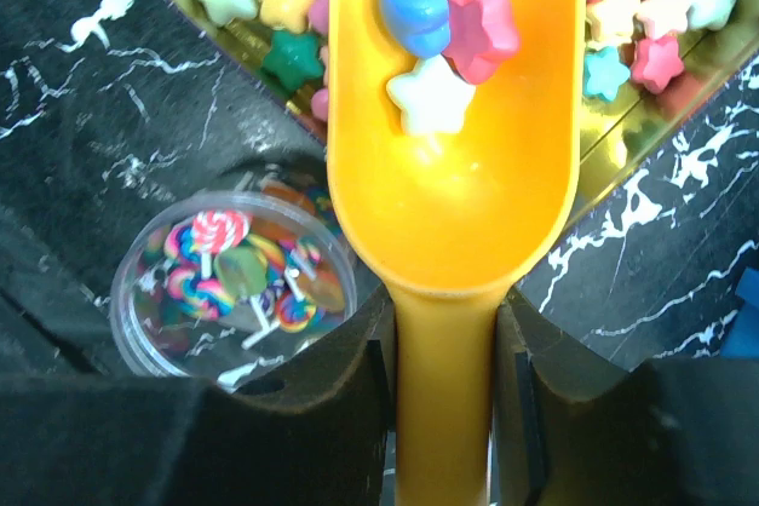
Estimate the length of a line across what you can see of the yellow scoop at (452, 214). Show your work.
Physical size ≈ 5.2 cm
Edges: (336, 212), (565, 217)
Apparent size = √((565 − 336)² + (217 − 212)²) = 229 px
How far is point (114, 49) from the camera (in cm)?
21.0
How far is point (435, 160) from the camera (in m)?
0.142
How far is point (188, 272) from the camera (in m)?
0.214
